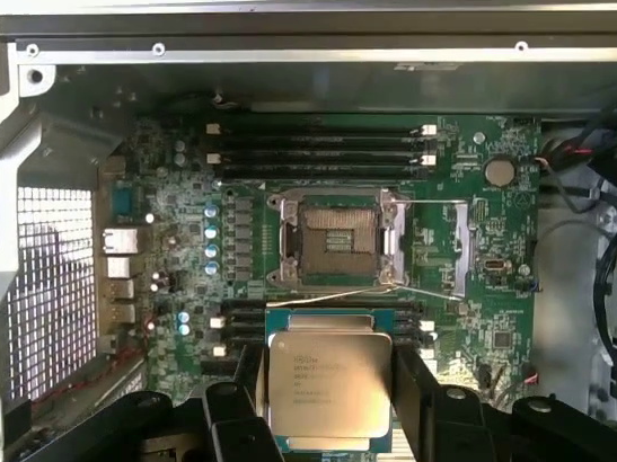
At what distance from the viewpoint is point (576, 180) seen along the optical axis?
0.34 metres

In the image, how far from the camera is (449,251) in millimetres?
329

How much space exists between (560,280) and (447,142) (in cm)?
13.4

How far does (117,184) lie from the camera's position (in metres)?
0.32

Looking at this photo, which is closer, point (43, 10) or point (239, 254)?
point (43, 10)

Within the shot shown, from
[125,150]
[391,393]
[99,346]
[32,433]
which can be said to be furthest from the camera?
[125,150]

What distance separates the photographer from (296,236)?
32.5cm

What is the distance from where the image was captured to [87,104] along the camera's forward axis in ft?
0.73

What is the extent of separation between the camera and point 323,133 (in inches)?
12.60

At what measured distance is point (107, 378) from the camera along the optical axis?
0.28 metres

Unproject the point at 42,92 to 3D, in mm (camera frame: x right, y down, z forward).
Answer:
(-107, -56, 173)

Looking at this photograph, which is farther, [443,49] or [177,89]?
[177,89]

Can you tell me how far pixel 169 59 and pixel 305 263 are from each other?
18.8cm

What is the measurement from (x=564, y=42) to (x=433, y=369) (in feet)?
0.78

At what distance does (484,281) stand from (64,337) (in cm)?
28.2

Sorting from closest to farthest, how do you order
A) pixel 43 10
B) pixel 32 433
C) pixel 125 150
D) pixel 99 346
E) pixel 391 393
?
pixel 391 393 < pixel 43 10 < pixel 32 433 < pixel 99 346 < pixel 125 150

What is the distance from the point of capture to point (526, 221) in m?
0.33

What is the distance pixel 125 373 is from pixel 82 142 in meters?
0.16

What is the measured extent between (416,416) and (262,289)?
0.734 ft

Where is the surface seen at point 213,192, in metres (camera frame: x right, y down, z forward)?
(-0.070, -0.029, 0.325)

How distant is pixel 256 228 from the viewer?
1.070ft

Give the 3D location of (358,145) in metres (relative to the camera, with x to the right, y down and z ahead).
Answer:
(0.035, -0.061, 0.321)

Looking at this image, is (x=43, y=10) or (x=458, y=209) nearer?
(x=43, y=10)
